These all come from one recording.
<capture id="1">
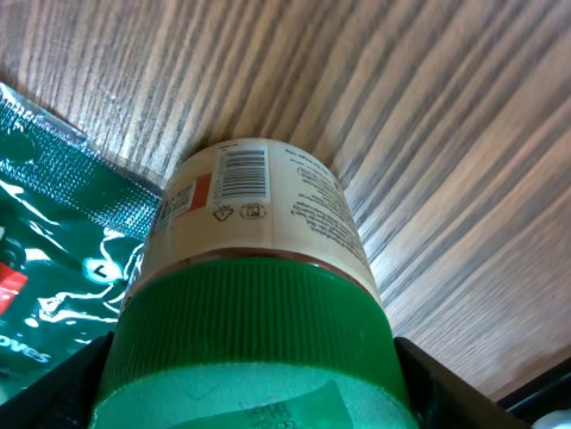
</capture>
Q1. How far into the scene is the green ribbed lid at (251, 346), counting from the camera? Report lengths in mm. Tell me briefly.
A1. Depth: 63 millimeters.

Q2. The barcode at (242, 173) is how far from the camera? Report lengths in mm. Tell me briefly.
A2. That's 103 millimeters.

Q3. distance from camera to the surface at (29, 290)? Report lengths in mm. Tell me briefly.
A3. 148 millimeters.

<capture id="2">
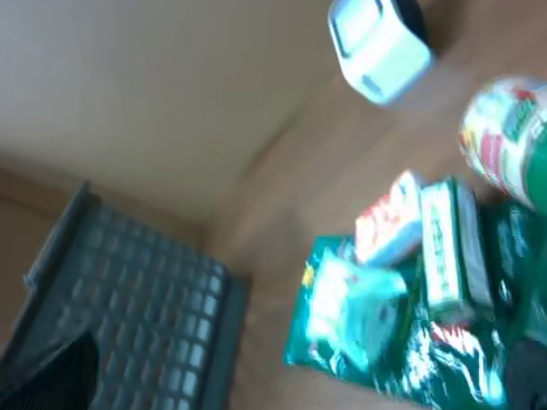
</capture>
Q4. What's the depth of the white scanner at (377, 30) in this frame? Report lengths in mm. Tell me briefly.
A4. Roughly 436 millimeters from the viewpoint.

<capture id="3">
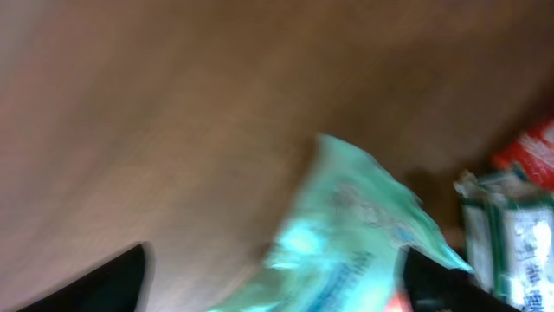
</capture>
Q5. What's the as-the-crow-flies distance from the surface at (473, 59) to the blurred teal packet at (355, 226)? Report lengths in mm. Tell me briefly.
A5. Around 119 millimeters.

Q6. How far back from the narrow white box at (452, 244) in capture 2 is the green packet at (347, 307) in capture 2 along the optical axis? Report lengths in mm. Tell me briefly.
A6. 68 millimeters farther.

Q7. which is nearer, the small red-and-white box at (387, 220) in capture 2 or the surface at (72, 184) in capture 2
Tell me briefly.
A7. The small red-and-white box at (387, 220) in capture 2 is closer.

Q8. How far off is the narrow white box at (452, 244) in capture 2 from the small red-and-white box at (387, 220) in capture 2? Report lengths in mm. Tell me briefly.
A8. Estimated: 80 millimeters.

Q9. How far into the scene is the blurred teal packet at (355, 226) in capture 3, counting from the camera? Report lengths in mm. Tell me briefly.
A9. The camera is 162 millimeters from the blurred teal packet at (355, 226) in capture 3.

